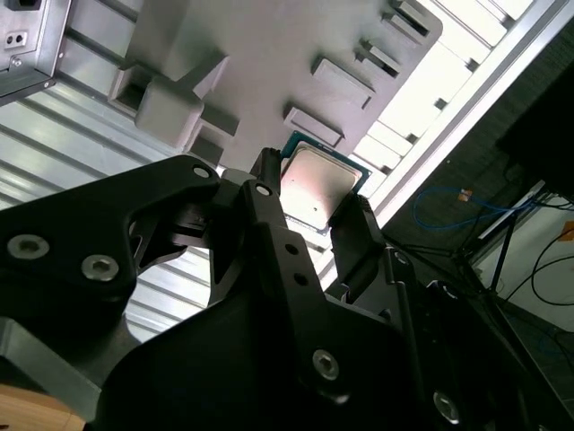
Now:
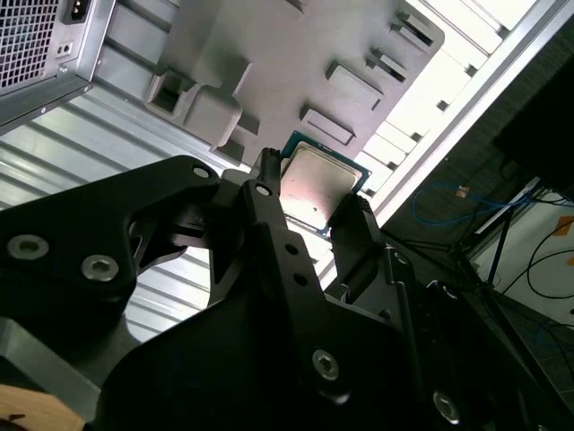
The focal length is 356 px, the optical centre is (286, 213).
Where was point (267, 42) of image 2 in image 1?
[245, 33]
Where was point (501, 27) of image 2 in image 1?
[506, 16]
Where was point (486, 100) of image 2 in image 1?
[489, 98]
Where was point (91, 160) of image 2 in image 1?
[62, 164]
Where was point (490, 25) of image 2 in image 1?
[493, 14]
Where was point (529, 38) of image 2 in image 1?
[535, 31]
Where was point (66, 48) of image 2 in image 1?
[19, 39]
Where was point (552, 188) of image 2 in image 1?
[558, 192]
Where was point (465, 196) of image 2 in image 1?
[468, 199]
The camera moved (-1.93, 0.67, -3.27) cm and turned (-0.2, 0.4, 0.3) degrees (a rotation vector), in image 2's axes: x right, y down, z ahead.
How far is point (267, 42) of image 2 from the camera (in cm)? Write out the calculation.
Same point in image 1: (245, 33)
Lens distortion: small
Without the rotation = (245, 33) rotated by (0.2, -0.4, -0.3) degrees = (241, 32)
Disparity in x = 241 − 267 = -26 px
Pixels from centre = 241 − 286 = -45 px
Depth = (focal length × move right − pixels from centre × move ahead) / disparity = (356 × (-1.93) − (-45) × (-3.27)) / (-26) = (-687.08 − 147.15) / (-26) = -834.23 / (-26) = 32.1 cm
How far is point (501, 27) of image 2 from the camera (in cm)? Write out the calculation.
Same point in image 1: (506, 16)
Lens distortion: small
Without the rotation = (506, 16) rotated by (0.2, -0.4, -0.3) degrees = (502, 14)
Disparity in y = 14 − 27 = -13 px
Pixels from centre = 14 − 213 = -199 px
Depth = (focal length × move down − pixels from centre × move ahead) / disparity = (356 × 0.67 − (-199) × (-3.27)) / (-13) = (238.52 − 650.73) / (-13) = -412.21 / (-13) = 31.7 cm
